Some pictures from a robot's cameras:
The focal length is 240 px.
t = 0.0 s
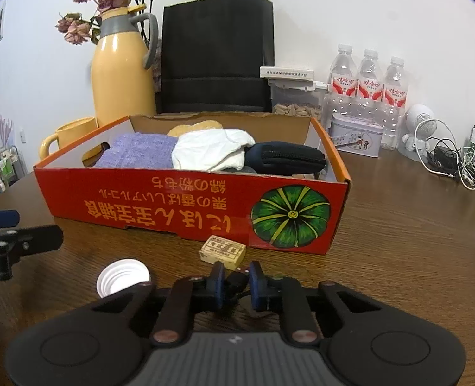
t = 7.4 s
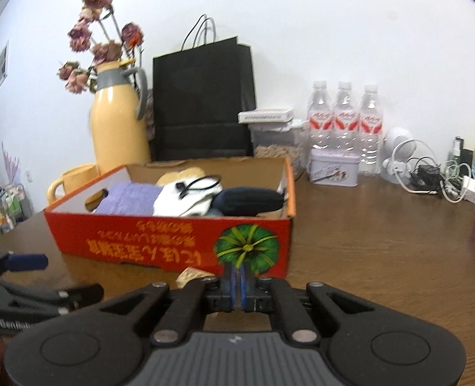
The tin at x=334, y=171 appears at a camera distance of 447 millimeters.
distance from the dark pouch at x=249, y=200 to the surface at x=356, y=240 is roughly 151 millimeters
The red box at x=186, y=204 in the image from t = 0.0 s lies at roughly 180 millimeters from the camera.
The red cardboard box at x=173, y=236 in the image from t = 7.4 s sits 211 millimeters from the camera.
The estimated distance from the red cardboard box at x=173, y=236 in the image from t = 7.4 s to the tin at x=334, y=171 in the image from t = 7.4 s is 358 millimeters.
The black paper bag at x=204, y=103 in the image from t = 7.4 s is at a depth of 515 millimeters.
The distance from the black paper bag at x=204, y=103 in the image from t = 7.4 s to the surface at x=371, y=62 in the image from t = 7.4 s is 425 millimeters.
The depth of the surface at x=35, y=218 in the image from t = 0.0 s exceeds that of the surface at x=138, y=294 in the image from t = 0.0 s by 155 millimeters.
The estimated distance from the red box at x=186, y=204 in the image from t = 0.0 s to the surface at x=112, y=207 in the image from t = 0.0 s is 78 millimeters.
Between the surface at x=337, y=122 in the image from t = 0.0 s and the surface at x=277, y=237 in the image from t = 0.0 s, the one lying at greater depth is the surface at x=337, y=122 in the image from t = 0.0 s.
